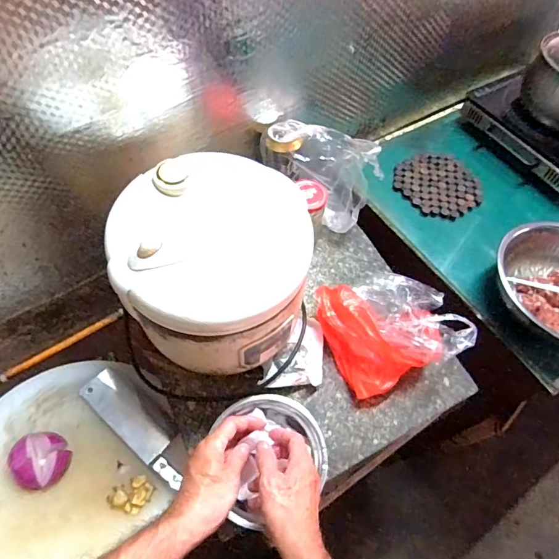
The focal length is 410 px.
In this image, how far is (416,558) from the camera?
1191 mm

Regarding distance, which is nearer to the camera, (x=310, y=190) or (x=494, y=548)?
(x=310, y=190)

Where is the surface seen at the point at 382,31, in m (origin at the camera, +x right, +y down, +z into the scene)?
(0.177, -0.428, 0.715)

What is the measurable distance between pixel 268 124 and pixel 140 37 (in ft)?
0.906

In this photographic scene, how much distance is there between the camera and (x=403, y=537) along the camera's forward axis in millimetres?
1217

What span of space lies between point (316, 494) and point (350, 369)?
228 millimetres

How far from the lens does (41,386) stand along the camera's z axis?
26.97 inches

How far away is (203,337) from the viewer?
19.39 inches

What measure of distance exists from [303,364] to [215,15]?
48.5cm

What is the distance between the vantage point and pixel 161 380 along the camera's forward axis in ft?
2.113

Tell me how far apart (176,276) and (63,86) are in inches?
9.86

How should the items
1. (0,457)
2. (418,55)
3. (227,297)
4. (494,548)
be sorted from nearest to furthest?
(227,297), (0,457), (418,55), (494,548)

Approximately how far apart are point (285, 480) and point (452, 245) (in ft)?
1.837

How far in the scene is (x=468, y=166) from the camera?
3.091 feet

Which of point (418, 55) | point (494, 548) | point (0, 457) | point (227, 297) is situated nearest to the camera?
point (227, 297)

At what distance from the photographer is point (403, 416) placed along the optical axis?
639mm

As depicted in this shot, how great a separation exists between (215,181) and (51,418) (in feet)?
1.530

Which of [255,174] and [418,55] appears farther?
[418,55]

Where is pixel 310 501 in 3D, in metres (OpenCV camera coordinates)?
(0.032, 0.234, 0.437)

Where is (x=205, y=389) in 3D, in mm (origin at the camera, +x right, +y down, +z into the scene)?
(-114, 168, 638)

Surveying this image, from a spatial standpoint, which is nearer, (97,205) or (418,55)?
(97,205)

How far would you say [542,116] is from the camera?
92.7 centimetres

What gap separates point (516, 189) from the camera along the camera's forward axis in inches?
35.34
